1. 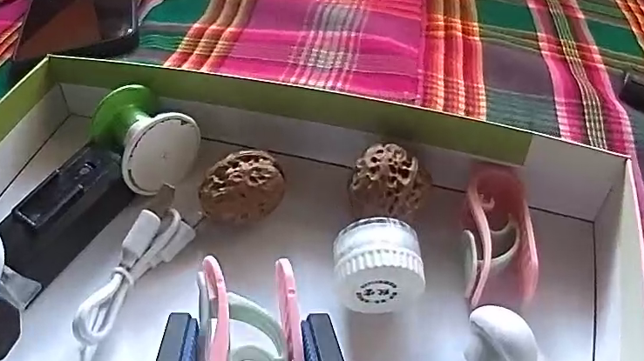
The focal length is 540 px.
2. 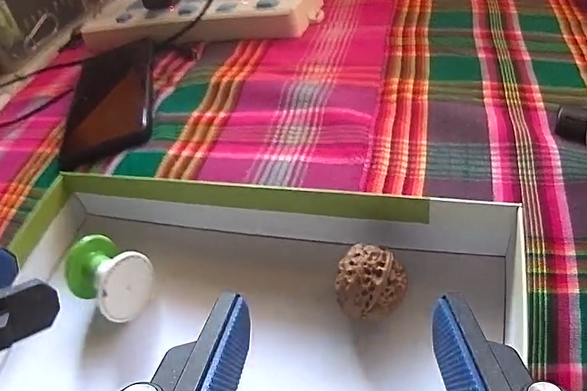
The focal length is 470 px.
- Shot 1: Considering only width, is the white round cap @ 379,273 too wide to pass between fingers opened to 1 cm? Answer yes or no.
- yes
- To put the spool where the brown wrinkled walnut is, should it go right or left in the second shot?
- right
